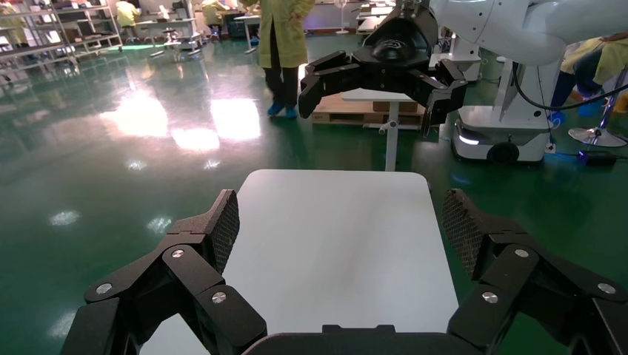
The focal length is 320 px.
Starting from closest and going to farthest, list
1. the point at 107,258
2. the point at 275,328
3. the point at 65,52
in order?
the point at 275,328 → the point at 107,258 → the point at 65,52

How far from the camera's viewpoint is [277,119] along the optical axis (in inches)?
141.62

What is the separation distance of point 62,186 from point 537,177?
3.605 m

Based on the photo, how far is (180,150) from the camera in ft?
9.940

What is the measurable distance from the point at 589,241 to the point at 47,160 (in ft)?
13.550

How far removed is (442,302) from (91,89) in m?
5.394

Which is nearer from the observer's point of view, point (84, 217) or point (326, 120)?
point (84, 217)

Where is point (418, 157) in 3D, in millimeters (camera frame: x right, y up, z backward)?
(816, 186, -2546)

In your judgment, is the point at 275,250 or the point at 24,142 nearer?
the point at 275,250

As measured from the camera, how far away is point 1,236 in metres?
2.100

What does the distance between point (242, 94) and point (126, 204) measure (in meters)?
2.432

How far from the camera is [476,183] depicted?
2.225m

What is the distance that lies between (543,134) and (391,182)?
1.714m

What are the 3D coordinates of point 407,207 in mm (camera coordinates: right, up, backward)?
(261, -73, -907)

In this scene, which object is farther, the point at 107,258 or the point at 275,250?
the point at 107,258

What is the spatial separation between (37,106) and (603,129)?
5.963m

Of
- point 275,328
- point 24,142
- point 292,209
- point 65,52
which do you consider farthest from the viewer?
point 65,52

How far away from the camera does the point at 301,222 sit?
846 mm

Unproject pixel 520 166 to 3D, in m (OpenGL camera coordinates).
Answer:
(1.534, 0.115, -2.381)

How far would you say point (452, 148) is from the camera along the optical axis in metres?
2.677

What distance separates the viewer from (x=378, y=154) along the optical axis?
288.1cm

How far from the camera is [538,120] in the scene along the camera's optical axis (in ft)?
6.541

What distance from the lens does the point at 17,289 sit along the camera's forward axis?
1.735 meters
